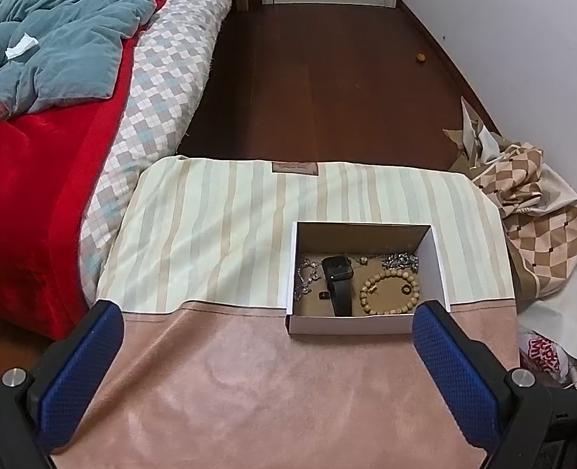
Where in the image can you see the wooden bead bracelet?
(389,289)

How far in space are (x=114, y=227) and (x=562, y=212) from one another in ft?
3.318

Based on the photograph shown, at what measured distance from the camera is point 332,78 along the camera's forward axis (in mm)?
1475

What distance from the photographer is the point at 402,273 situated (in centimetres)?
45.3

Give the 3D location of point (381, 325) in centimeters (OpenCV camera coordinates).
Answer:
(10.6, 10.5, 38.2)

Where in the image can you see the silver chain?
[401,260]

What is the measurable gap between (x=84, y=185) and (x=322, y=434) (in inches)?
18.81

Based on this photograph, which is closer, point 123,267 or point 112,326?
point 112,326

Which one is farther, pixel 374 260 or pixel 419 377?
pixel 374 260

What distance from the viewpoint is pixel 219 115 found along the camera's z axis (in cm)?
132.1

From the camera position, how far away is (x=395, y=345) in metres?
0.408

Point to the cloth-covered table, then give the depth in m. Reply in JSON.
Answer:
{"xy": [274, 430], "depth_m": 0.353}

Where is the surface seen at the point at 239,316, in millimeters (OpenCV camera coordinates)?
(-60, 103, 427)

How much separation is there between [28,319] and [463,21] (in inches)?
75.01

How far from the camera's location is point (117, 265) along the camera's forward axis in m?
0.456

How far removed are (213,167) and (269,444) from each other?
421 millimetres

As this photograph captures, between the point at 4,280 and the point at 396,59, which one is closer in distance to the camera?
the point at 4,280

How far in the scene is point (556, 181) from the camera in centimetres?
77.6

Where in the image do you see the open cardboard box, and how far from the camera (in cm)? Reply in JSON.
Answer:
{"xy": [363, 329], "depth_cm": 39.3}

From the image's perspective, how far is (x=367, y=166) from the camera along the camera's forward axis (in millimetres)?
562

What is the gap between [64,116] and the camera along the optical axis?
572 mm

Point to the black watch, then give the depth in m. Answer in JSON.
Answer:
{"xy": [337, 283], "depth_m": 0.404}
